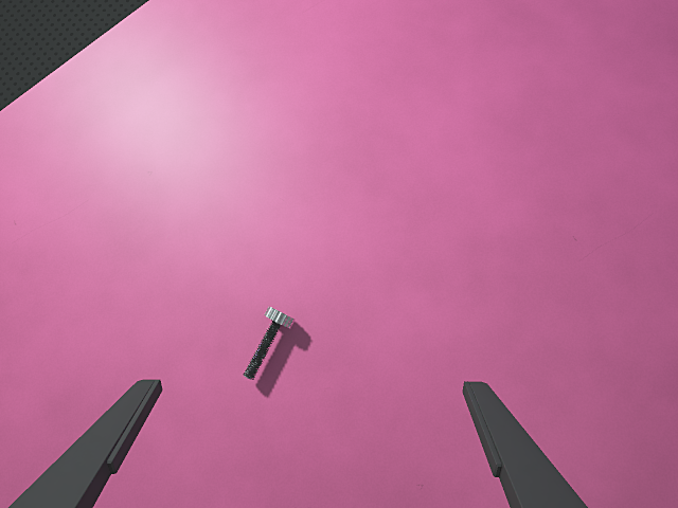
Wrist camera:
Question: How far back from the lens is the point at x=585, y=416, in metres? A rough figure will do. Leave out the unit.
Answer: 0.18

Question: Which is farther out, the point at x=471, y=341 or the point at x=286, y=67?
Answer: point at x=286, y=67

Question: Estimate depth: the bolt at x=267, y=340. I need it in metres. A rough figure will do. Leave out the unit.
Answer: 0.19

